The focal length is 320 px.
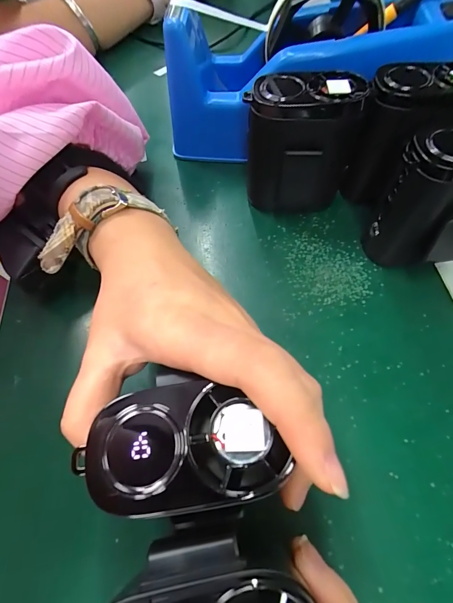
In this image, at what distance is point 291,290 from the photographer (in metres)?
0.215

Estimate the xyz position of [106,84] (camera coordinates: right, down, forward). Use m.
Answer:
(-0.079, -0.142, 0.209)

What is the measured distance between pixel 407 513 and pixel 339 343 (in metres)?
0.090

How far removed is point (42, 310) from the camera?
212mm

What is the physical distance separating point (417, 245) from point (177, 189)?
0.183 meters

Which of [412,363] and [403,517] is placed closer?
[403,517]

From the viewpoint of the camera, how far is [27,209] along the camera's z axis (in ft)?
0.678

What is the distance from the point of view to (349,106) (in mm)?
181

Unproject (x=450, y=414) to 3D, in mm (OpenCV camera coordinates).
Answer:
(124, 62, 176)

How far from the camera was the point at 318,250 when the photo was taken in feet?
0.756

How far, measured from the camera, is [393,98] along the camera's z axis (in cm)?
18.9

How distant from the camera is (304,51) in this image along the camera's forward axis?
0.214 metres

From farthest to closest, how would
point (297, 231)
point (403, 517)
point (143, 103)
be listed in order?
point (143, 103) → point (297, 231) → point (403, 517)

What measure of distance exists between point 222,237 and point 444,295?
0.156 meters

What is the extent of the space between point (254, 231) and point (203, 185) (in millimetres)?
62

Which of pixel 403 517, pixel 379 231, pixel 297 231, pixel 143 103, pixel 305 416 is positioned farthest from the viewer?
pixel 143 103

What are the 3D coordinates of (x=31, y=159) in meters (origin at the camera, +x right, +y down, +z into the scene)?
(-0.104, -0.076, 0.171)

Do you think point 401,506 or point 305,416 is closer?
point 305,416

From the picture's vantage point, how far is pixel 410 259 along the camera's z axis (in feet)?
0.669

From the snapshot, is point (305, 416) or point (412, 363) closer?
point (305, 416)

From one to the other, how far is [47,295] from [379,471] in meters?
0.221

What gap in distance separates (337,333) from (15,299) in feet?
0.670

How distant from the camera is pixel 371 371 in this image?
188 millimetres
